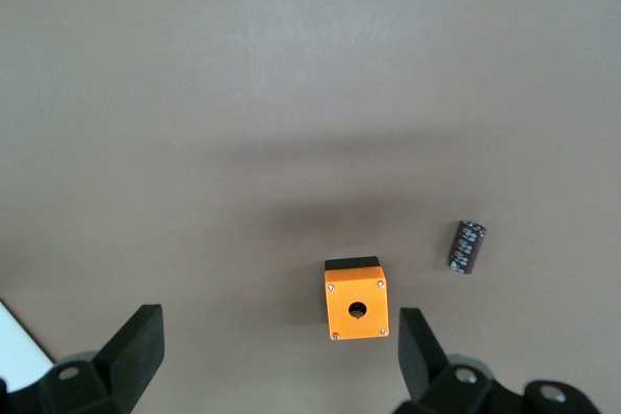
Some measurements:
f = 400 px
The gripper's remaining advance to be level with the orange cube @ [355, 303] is 0.318 metres.
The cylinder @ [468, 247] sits 0.395 metres from the gripper's fingertips.
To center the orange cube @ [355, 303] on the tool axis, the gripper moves 0.068 metres to the right and 0.141 metres down.
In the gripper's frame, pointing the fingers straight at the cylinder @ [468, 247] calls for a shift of 0.209 metres to the right and 0.073 metres down.
